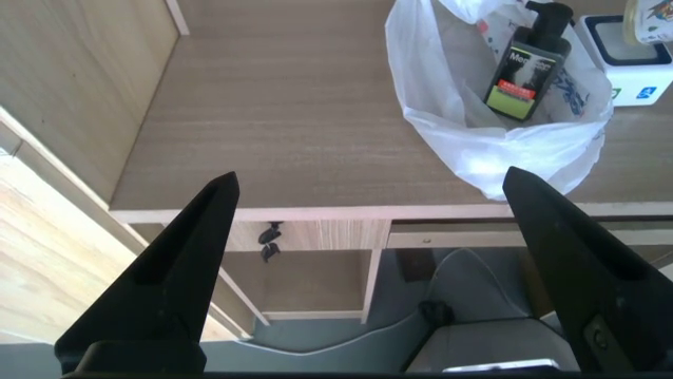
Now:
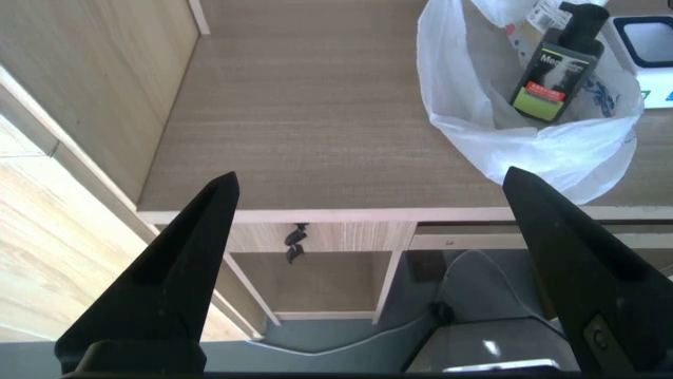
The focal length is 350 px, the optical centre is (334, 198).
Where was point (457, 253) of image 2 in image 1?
[447, 252]
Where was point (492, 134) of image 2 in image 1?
[462, 133]
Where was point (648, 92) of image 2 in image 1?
[618, 90]
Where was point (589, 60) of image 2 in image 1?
[555, 58]
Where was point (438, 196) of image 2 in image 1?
[409, 194]
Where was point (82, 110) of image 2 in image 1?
[48, 109]
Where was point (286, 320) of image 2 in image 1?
[275, 320]
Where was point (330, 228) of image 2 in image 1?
[305, 226]
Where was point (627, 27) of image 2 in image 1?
[598, 26]
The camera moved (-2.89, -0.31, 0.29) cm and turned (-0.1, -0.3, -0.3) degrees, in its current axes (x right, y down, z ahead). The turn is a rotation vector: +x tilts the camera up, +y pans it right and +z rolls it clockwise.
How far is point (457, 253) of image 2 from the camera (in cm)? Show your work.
In image 1: (447, 252)
Lens distortion: small
With the camera's turn undone = (447, 252) rotated by (0.1, 0.3, 0.3) degrees = (449, 252)
Shift in x = 449 - 457 = -8 px, too small to triangulate
Estimated depth ≈ 107.6 cm
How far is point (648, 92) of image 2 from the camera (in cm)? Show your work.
In image 1: (618, 90)
Lens distortion: small
With the camera's turn undone = (618, 90) rotated by (0.1, 0.3, 0.3) degrees = (622, 90)
Shift in x = 622 - 648 = -26 px
Pixels from centre = 622 - 334 = 288 px
Depth = (focal length × move right - pixels from centre × move ahead) / shift = (350 × (-2.89) - 288 × 0.29) / (-26) = (-1011.5 - 83.52) / (-26) = -1095.02 / (-26) = 42.1 cm
